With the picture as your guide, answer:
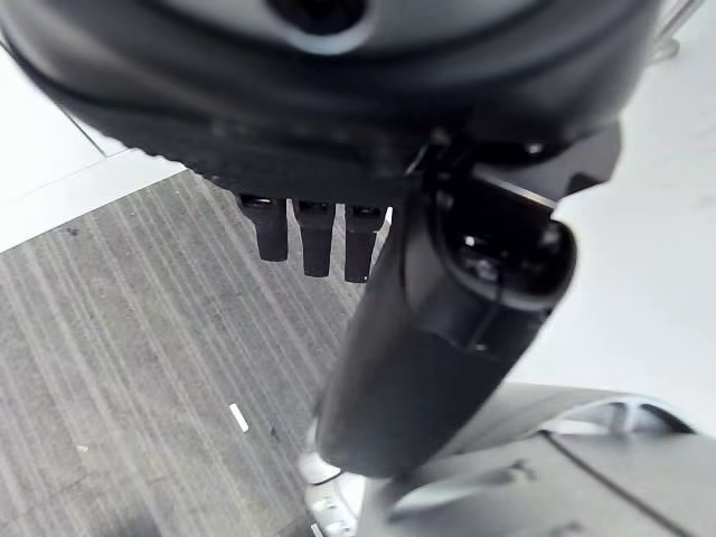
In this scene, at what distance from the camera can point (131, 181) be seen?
2.117 ft

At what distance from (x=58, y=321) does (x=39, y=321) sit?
1.23 inches

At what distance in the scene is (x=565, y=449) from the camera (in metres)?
0.179

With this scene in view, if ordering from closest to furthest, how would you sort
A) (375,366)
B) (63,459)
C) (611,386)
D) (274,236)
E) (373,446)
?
(375,366) → (373,446) → (274,236) → (611,386) → (63,459)

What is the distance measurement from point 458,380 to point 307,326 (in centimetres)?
60.1

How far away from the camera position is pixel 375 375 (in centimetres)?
7.2

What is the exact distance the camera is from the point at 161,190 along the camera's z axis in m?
0.677

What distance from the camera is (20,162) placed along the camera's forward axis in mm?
502

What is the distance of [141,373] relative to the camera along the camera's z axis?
1.941 ft

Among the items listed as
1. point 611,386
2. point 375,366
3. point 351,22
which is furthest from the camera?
point 611,386

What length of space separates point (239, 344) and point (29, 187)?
416 millimetres

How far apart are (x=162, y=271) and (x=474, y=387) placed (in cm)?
70.8

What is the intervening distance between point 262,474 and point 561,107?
67.2 cm

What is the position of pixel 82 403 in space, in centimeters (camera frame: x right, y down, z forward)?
(-48.7, 20.7, 56.7)

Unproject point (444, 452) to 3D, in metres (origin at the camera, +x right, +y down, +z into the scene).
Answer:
(0.032, 0.078, 0.153)

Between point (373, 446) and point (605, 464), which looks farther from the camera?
point (605, 464)

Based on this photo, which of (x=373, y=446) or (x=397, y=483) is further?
(x=397, y=483)

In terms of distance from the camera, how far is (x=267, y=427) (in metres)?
0.595

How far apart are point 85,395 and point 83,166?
384 millimetres

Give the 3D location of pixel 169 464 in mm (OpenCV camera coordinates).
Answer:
(-338, 306, 563)

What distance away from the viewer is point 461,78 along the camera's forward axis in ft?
0.144

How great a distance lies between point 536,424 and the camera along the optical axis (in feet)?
0.587

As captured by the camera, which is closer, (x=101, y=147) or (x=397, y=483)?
(x=397, y=483)
